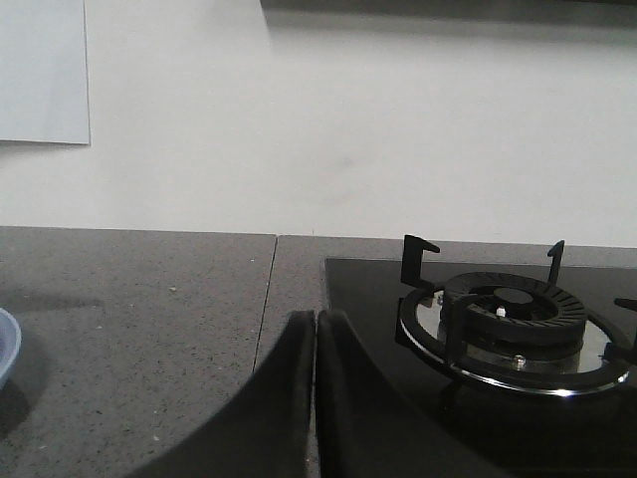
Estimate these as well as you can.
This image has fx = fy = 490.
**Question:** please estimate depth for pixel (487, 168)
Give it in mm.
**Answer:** 669 mm

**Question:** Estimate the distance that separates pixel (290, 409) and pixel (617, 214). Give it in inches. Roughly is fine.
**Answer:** 30 in

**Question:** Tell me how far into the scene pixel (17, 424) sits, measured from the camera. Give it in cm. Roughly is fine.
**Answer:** 30 cm

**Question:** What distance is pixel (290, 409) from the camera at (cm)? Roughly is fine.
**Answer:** 7 cm

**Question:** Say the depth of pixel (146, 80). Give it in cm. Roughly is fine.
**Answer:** 62 cm

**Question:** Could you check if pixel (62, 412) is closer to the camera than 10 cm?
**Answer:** no

